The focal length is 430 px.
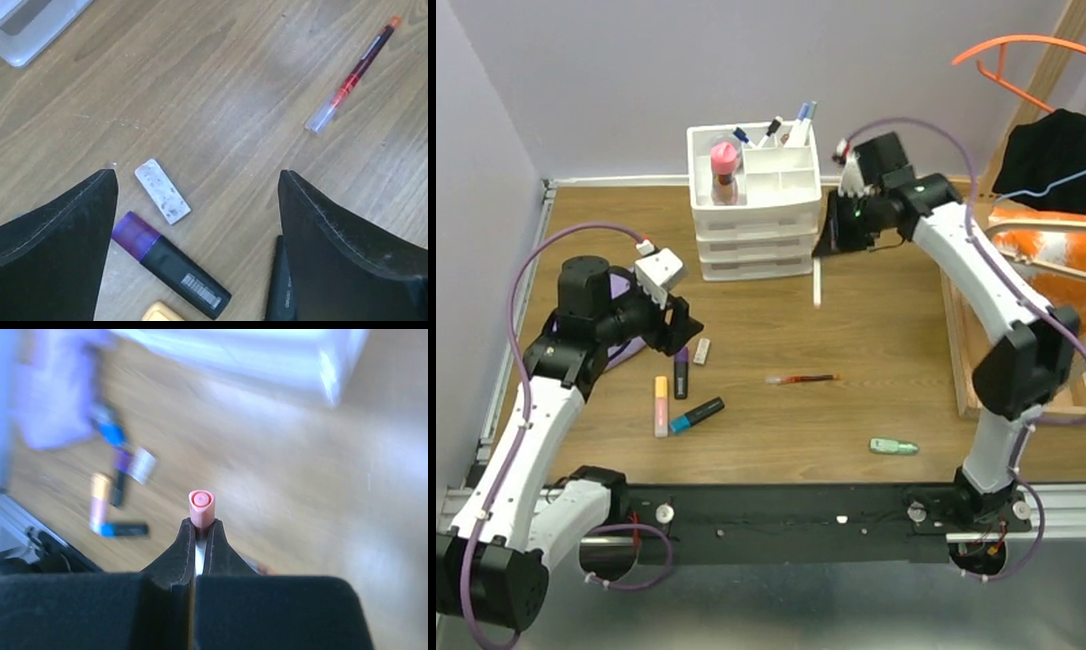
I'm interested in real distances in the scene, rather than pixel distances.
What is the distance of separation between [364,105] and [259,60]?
104mm

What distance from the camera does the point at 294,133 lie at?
37.3 cm

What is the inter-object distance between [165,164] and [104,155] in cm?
5.3

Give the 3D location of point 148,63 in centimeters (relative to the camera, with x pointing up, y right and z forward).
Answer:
(8.9, -6.0, 38.2)

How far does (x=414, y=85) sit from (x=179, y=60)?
217mm

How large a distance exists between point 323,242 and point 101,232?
0.234ft

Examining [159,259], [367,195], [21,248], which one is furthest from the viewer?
[367,195]

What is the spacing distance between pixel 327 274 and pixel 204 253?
268 millimetres

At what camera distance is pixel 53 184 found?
0.36m

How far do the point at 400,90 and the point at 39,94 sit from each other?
32.6cm

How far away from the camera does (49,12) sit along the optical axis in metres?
0.36

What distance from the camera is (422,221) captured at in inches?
14.24

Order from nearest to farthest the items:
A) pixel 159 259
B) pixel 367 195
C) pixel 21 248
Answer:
pixel 21 248 → pixel 159 259 → pixel 367 195

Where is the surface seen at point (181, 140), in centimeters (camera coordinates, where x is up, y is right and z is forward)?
(1.8, -2.8, 37.0)

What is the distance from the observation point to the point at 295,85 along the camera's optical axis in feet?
1.25

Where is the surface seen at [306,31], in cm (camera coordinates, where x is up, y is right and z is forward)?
(12.3, 8.8, 39.3)

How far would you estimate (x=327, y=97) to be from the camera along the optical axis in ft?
1.24

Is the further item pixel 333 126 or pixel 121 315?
pixel 333 126

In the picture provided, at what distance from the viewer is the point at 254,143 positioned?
0.37m

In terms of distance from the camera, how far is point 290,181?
0.13m

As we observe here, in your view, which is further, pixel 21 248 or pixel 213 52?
pixel 213 52

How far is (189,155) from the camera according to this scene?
367mm

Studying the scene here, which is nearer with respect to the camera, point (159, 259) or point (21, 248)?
point (21, 248)
